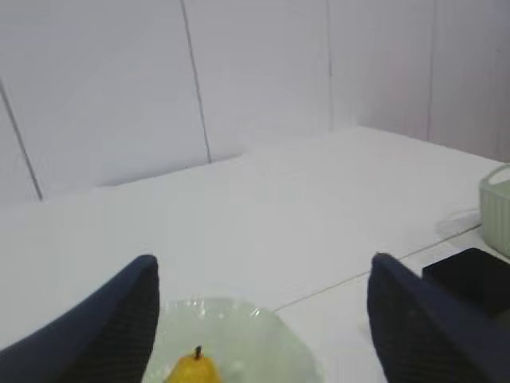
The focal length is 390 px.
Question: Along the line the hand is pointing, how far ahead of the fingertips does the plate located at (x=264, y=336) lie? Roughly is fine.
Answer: approx. 22 cm

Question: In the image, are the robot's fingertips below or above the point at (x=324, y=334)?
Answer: above

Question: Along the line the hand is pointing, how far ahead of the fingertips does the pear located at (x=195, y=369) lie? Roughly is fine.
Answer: approx. 13 cm

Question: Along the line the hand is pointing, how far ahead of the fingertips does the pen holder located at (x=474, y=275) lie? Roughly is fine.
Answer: approx. 21 cm

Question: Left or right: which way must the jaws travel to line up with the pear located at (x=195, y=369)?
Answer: left

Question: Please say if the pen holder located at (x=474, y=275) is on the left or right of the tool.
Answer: right

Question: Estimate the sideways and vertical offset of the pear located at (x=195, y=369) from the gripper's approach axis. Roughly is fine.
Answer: left: 5 cm and down: 18 cm

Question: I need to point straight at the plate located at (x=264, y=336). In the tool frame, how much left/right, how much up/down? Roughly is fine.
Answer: right: 1 cm and down: 22 cm

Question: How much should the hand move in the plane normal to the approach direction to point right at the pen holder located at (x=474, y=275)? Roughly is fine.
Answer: right: 20 cm and down: 14 cm

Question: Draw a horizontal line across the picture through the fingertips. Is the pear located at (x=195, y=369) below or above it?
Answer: below

